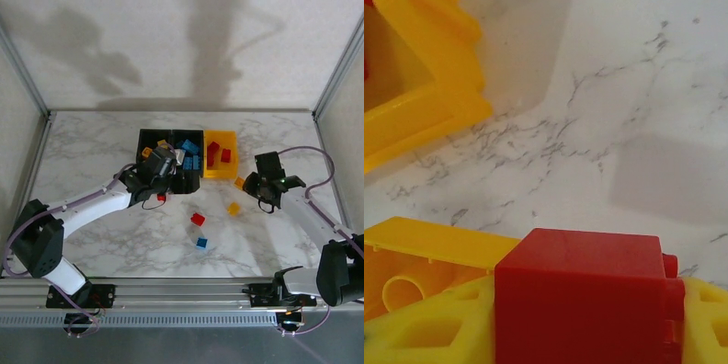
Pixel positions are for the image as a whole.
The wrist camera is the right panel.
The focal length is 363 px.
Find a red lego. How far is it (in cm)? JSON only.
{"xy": [584, 289], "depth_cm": 7.1}
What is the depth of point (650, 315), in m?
0.071
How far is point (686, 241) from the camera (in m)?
0.178
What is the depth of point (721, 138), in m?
0.175
